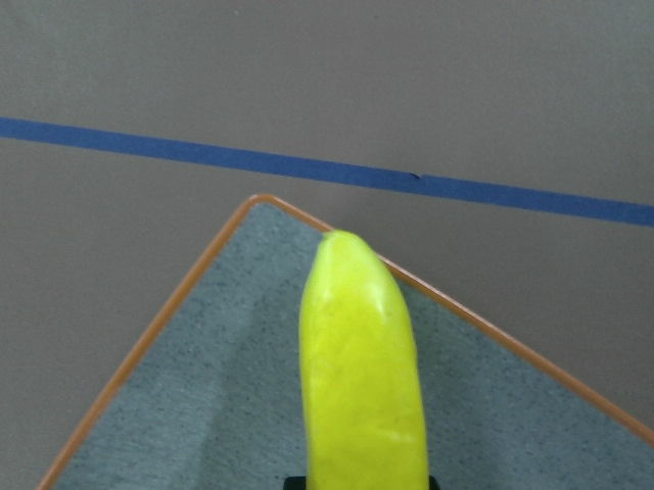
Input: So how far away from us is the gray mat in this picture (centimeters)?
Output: About 17.4 cm.
